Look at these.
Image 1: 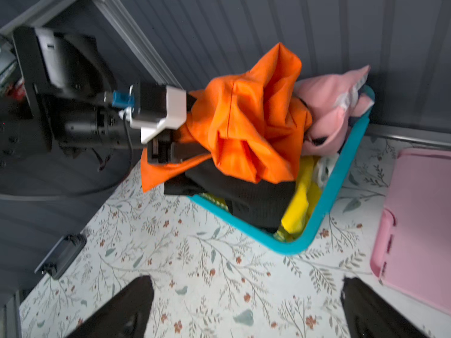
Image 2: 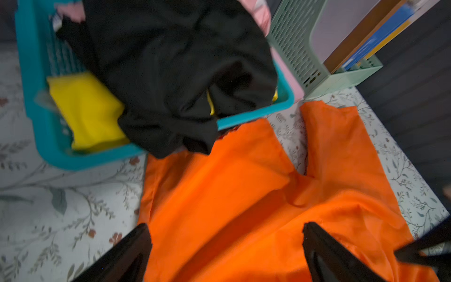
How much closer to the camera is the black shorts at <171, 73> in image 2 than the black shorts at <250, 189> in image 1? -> 81 millimeters
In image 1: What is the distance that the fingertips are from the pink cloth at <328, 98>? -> Around 224 millimeters
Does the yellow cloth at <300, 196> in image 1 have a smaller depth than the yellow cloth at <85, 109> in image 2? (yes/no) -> No
